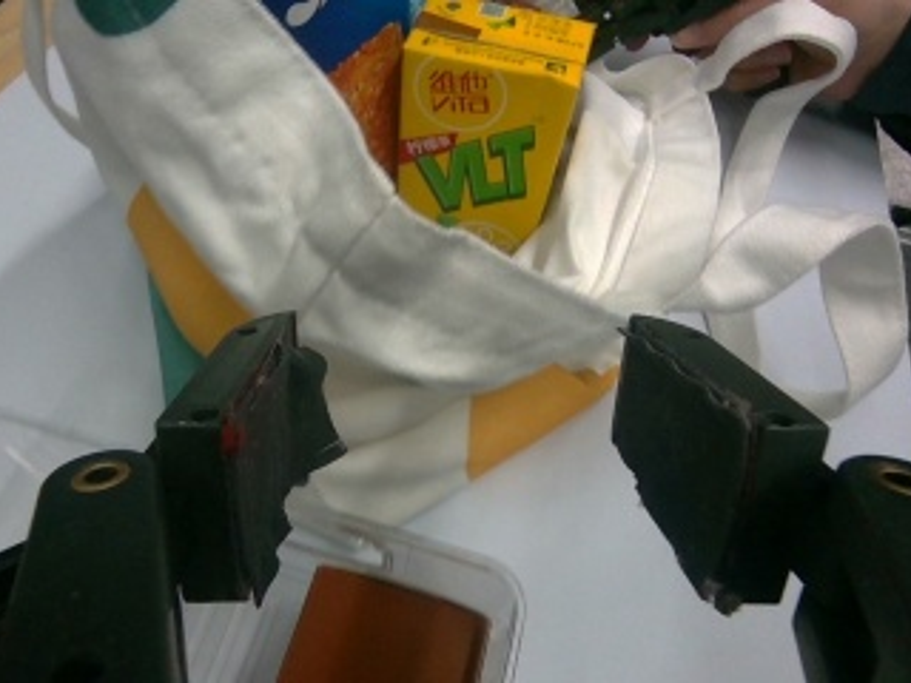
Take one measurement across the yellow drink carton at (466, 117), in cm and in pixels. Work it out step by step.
Actual size ≈ 6.2 cm
Edge pixels: (403, 101), (566, 142)
Size in the image = sqrt((566 - 403)^2 + (142 - 101)^2) = 168 px
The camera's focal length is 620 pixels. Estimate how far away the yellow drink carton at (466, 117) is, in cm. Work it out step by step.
Depth = focal length * actual size / size in the image = 620 * 6.2 / 168 = 22.9 cm
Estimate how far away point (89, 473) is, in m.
0.07
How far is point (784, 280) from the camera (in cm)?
18.1
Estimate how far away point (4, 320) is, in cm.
27.7
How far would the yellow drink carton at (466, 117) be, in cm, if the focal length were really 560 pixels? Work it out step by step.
Depth = focal length * actual size / size in the image = 560 * 6.2 / 168 = 20.7 cm
